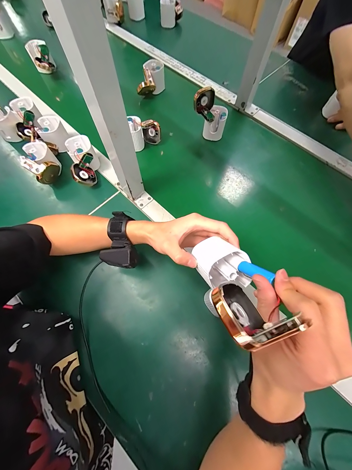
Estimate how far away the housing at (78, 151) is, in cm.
45.3
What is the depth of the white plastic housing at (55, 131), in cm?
47.5
